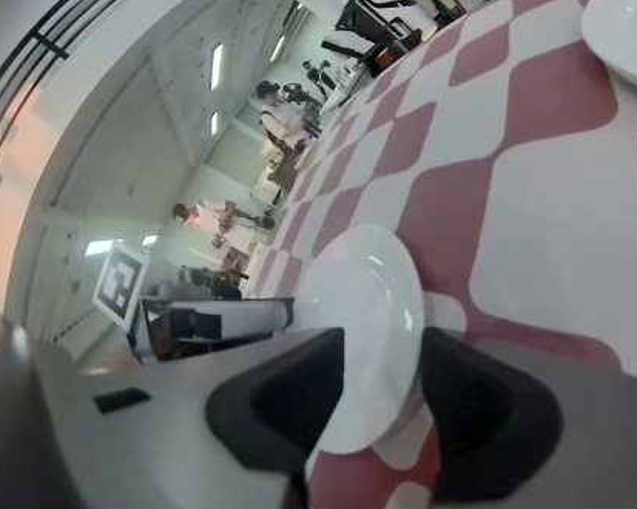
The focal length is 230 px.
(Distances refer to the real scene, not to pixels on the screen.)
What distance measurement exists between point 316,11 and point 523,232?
11.252ft

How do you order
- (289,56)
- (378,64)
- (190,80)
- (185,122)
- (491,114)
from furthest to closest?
1. (289,56)
2. (185,122)
3. (190,80)
4. (378,64)
5. (491,114)

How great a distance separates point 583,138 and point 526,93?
5.8cm

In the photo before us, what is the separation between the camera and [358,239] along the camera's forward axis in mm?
170

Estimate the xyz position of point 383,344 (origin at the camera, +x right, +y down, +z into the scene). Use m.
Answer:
(0.033, 0.050, 0.123)

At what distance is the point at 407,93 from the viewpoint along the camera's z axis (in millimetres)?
224

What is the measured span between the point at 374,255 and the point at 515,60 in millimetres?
184

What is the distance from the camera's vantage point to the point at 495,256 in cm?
8.5

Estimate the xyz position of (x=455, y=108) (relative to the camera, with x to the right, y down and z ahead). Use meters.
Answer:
(0.104, -0.116, 0.140)

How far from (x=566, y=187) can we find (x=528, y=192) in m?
0.02

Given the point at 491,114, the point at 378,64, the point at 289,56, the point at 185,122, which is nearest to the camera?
the point at 491,114

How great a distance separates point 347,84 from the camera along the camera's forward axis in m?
2.17

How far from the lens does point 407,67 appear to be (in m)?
0.26

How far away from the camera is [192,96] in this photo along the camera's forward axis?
3471 mm

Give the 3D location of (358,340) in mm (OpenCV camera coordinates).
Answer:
(23, 53, 142)

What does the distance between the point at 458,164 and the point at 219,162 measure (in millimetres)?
6077

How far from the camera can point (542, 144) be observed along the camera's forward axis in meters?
0.07

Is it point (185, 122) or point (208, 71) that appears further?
point (185, 122)

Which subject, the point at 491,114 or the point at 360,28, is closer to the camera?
the point at 491,114

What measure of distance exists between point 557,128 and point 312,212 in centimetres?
29.5

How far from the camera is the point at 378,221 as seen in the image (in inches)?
7.04

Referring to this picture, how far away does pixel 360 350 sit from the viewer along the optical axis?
0.14 metres
